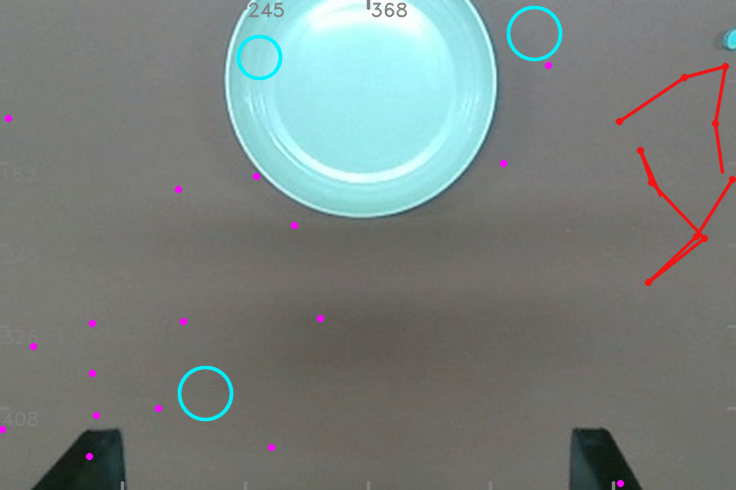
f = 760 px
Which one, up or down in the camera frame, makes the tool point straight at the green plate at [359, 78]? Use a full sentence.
In the wrist camera frame, the gripper points at the green plate at [359, 78] by going up.
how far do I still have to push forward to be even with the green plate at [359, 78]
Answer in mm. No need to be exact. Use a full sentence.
In the gripper's forward direction, the gap from the tips to the green plate at [359, 78] measures 416 mm.
